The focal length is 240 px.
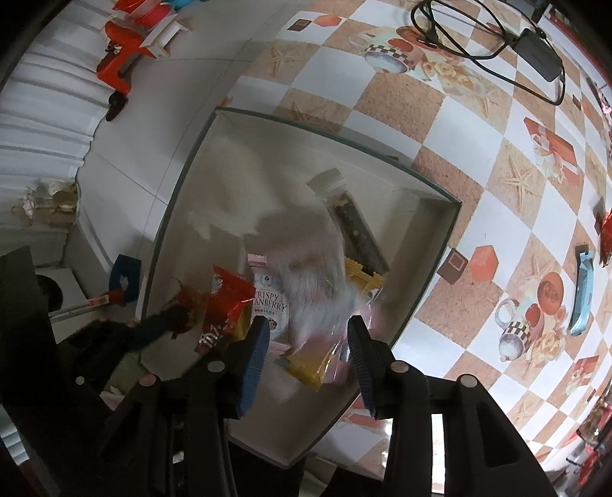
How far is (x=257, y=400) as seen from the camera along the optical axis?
0.21m

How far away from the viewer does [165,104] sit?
0.88 metres

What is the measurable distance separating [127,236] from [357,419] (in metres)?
1.33

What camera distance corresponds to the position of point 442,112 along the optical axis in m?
0.16

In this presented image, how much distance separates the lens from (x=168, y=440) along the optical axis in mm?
49

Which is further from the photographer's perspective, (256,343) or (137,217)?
(137,217)

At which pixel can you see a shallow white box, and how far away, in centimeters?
(440,245), 14.7 centimeters

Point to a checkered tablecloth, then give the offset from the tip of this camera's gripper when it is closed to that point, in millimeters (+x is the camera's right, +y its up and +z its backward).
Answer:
(478, 161), offset (148, 124, -26)

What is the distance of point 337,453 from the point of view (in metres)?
0.21

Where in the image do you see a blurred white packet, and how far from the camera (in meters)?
[318,287], 0.166 meters

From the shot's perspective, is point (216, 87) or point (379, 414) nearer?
point (379, 414)

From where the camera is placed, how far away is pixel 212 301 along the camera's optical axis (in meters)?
0.17

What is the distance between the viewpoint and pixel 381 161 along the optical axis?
149 mm

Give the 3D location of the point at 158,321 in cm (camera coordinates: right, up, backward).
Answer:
(-10.6, -4.3, -13.9)

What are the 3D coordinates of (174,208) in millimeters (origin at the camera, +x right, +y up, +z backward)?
(-121, 47, -185)

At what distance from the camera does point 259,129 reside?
0.592 feet

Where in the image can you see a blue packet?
[583,294]

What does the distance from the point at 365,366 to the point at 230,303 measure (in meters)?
0.12

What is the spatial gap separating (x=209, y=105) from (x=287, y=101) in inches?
37.13

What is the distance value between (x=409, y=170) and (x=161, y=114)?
1335 millimetres

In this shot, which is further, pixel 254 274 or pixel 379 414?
pixel 254 274
